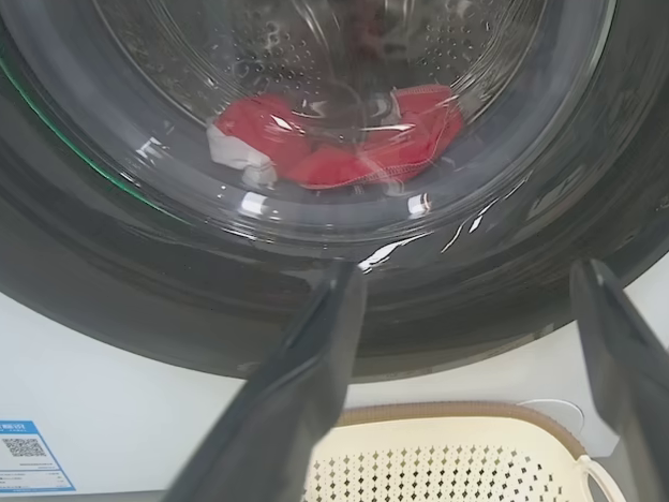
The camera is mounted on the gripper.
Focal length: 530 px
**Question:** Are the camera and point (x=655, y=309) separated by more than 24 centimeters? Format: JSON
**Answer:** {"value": true}

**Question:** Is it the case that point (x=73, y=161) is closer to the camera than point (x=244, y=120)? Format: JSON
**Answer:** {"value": true}

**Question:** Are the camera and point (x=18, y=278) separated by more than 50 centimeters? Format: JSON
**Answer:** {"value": false}

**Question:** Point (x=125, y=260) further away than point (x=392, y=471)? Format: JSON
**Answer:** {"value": false}

